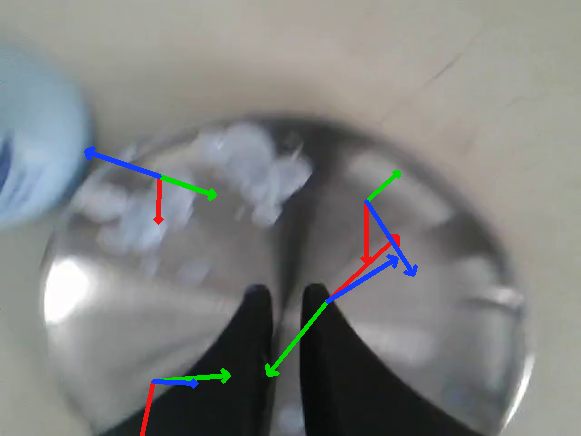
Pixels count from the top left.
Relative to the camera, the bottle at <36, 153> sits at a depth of 7.1 inches.
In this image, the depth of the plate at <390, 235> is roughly 7.4 inches.
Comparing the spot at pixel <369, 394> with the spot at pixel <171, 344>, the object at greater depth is the spot at pixel <171, 344>.
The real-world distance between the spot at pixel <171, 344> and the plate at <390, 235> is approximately 4.2 inches.
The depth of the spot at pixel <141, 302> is 7.6 inches.
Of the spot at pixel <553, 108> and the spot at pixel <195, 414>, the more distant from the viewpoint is the spot at pixel <553, 108>.
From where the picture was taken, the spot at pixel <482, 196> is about 7.6 inches away.
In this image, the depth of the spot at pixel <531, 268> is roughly 7.6 inches.
